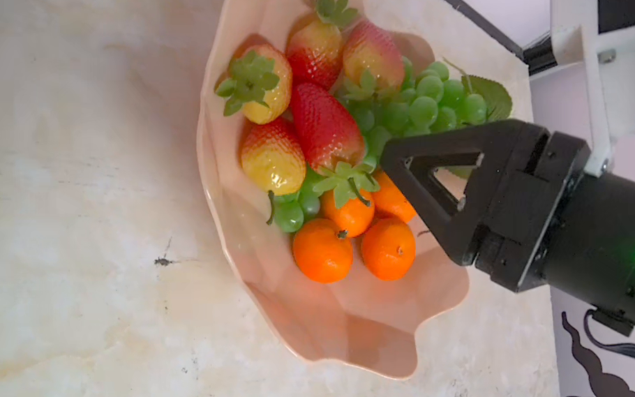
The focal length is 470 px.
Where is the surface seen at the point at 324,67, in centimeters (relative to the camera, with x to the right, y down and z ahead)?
(0.5, -7.5, 30.8)

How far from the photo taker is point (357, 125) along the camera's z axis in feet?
0.99

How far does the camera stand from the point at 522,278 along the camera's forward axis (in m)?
0.20

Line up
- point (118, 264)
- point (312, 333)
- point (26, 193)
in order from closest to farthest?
point (26, 193), point (118, 264), point (312, 333)

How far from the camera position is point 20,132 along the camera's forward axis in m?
0.23

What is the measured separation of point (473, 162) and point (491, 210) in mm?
37

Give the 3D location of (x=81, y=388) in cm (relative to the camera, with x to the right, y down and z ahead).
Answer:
(-11.4, 8.7, 22.0)

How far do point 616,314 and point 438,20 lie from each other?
414mm

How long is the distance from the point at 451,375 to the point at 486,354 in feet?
0.26

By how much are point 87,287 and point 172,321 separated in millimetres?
48

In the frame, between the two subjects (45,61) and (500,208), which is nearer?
(500,208)

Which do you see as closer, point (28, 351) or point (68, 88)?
point (28, 351)

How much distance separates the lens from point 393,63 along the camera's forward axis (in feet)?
0.98

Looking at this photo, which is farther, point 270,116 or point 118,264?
point 270,116

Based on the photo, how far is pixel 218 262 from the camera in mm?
287

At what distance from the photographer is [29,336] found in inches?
8.31

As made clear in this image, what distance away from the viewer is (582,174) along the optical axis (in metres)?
0.21

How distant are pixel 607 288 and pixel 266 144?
18.8 centimetres

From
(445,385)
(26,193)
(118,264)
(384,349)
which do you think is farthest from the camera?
(445,385)

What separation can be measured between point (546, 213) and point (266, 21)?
0.626 feet

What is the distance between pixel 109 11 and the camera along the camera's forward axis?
0.27 meters

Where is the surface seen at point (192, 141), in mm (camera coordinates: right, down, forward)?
(-75, -31, 293)

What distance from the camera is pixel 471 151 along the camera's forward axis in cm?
24.0
